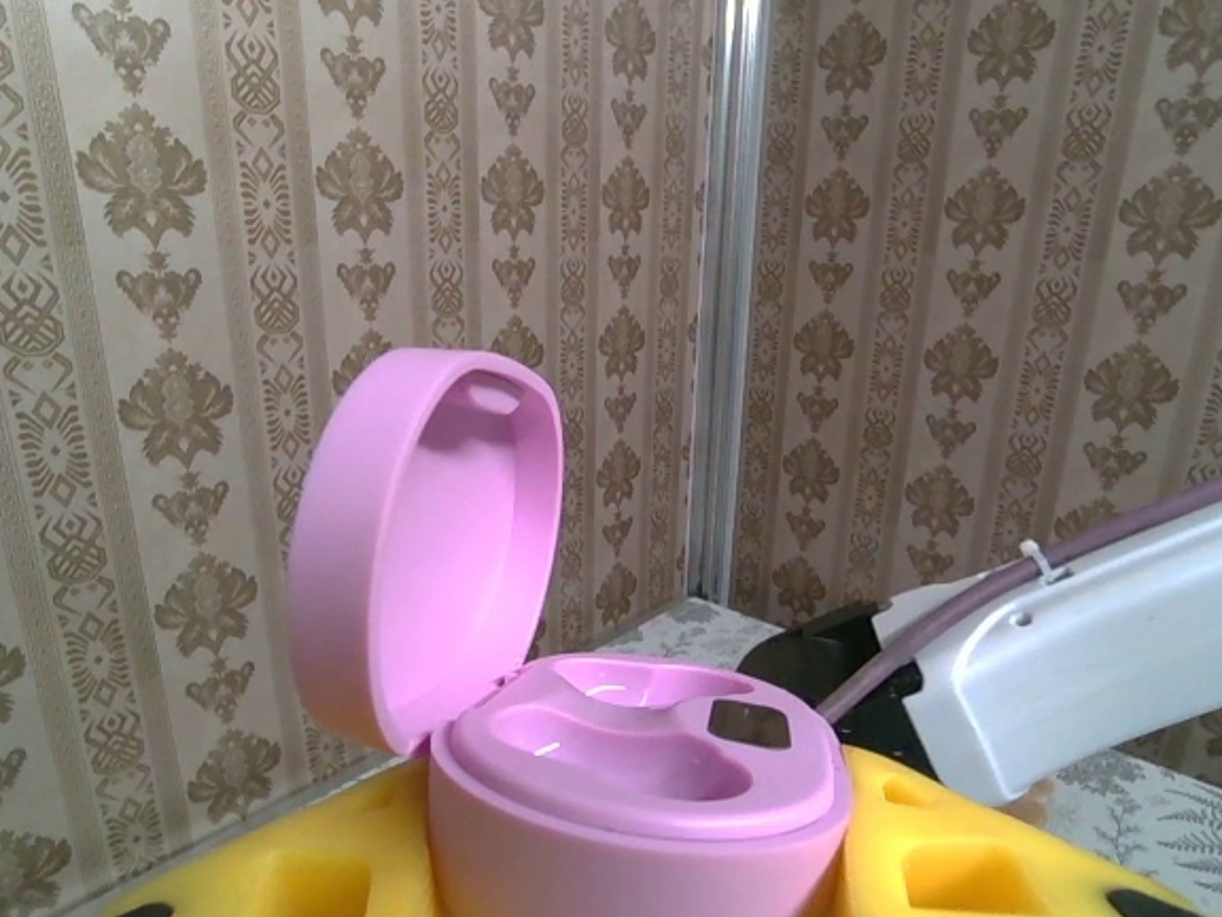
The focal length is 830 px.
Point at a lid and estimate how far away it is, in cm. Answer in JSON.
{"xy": [427, 523], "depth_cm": 9.5}
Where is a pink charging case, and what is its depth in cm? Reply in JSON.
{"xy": [639, 818], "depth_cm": 6.2}
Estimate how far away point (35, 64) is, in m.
0.423
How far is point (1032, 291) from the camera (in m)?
0.709
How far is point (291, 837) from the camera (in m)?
0.071
